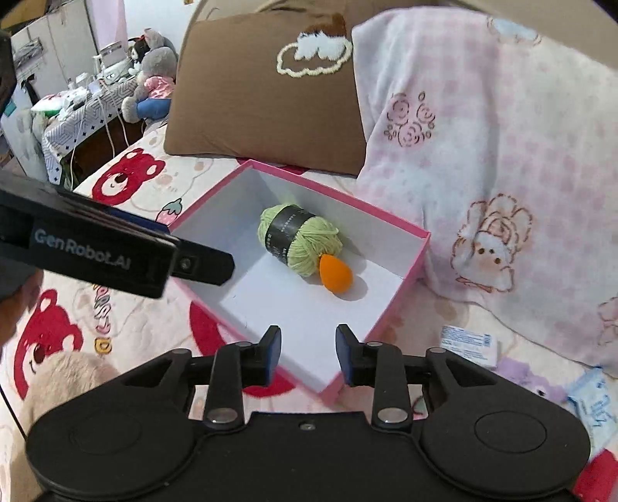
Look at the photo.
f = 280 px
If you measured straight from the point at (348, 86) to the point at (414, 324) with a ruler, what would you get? 0.357 m
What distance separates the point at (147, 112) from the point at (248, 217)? 0.923 m
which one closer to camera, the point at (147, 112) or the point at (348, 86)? the point at (348, 86)
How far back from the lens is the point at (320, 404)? 0.307 m
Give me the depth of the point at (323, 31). 0.352 m
